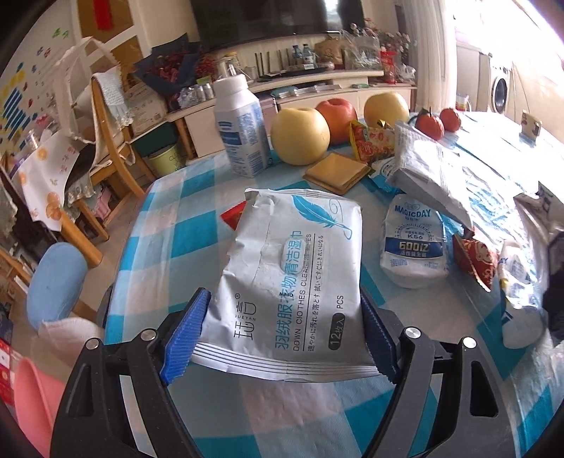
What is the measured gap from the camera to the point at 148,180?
1.33 metres

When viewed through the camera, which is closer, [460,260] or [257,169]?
[460,260]

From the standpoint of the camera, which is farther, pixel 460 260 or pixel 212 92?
pixel 212 92

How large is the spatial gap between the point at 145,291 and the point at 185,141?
122.2 cm

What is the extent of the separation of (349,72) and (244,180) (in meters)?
1.35

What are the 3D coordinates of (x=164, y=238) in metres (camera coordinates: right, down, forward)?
(-0.139, 0.006, 0.226)

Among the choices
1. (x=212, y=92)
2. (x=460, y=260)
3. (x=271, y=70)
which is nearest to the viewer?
(x=460, y=260)

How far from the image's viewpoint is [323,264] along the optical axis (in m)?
0.11

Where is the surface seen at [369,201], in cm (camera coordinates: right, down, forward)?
(8.8, -3.2, 20.8)

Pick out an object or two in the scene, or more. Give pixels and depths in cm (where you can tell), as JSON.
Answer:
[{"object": "wet-wipe pack", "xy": [293, 278], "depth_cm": 10.9}, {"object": "red sachet", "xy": [234, 217]}, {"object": "checked tablecloth", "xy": [166, 226], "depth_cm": 24.3}]

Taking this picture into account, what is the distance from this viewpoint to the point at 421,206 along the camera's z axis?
0.527 ft

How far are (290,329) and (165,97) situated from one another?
57.01 inches

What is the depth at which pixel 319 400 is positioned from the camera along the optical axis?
10.0 centimetres

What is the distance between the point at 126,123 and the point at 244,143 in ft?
3.80

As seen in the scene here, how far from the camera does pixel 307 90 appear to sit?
1145mm

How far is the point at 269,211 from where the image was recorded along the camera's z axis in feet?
0.46

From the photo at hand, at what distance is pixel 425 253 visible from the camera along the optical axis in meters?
0.13

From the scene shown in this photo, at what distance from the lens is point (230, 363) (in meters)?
0.09
